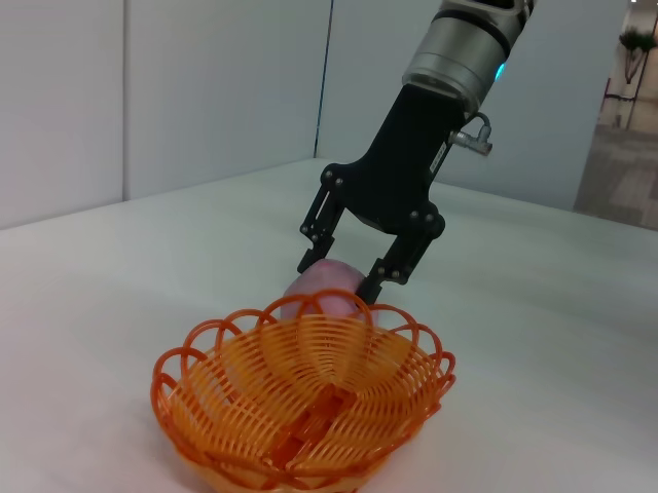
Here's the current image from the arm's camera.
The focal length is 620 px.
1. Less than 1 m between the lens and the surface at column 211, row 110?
yes
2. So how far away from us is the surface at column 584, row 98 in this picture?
~73.0 cm
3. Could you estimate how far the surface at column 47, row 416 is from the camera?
~29.6 cm
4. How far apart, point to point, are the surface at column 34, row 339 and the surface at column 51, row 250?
~13.8 cm
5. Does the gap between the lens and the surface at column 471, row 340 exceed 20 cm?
yes
